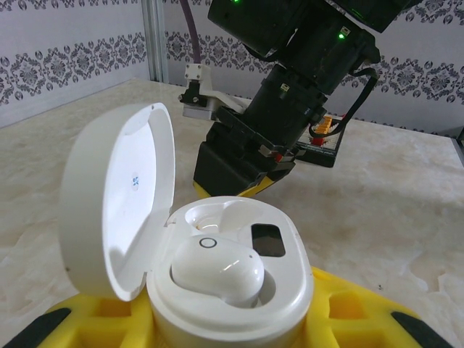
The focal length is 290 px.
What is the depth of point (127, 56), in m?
0.695
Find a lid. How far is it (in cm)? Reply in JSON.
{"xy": [117, 199], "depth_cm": 7.0}
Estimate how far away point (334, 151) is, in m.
0.409
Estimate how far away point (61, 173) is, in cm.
37.4
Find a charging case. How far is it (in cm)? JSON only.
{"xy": [121, 235], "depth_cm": 7.2}
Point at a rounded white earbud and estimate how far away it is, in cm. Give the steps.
Pixel: (213, 264)
Edges: (176, 253), (263, 283)
Span in the image = √((263 - 176)² + (283 - 253)²) = 92 px
True span ≈ 2.1 cm
Depth = focal length × true span / span in the image = 290 × 2.1 / 92 = 6.6 cm
